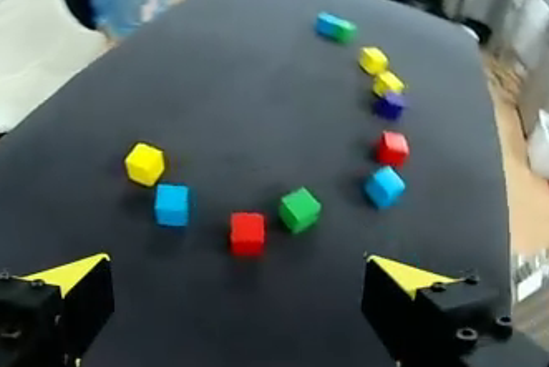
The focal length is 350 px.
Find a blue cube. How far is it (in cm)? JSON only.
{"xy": [171, 200], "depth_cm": 33.6}
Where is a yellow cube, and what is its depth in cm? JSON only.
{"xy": [145, 163], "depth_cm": 36.5}
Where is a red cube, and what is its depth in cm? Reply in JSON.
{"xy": [247, 225], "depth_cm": 32.1}
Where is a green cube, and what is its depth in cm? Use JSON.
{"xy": [299, 210], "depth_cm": 33.6}
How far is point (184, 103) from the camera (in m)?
0.481
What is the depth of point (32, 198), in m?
0.351
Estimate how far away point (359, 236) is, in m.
0.347
